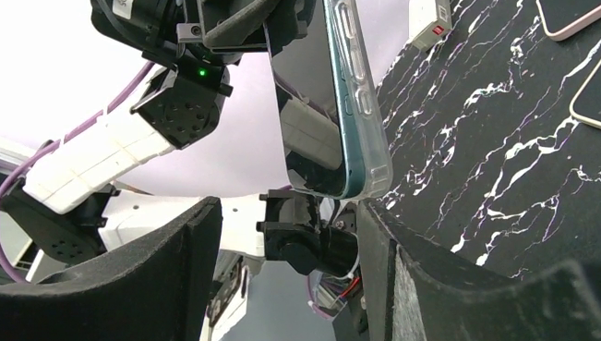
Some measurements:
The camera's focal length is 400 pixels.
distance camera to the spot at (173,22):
0.300 m
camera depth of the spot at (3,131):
0.709 m
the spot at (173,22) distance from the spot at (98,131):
0.147 m
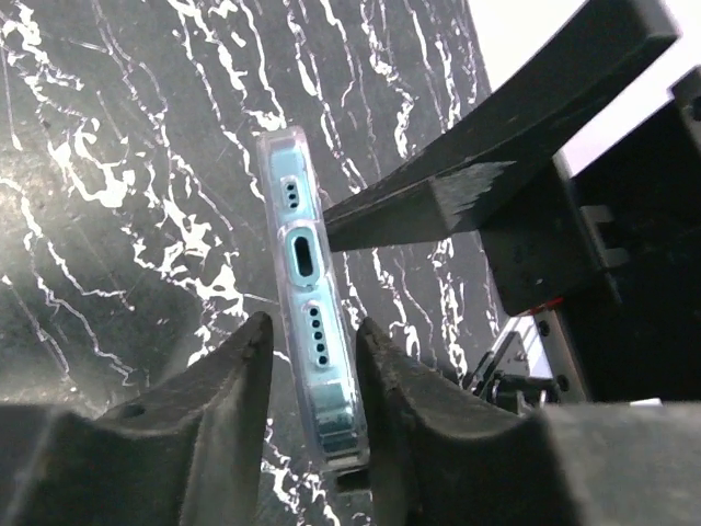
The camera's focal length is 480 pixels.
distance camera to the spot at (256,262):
0.309 m
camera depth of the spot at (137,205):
0.248 m
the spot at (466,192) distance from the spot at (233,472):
0.116 m
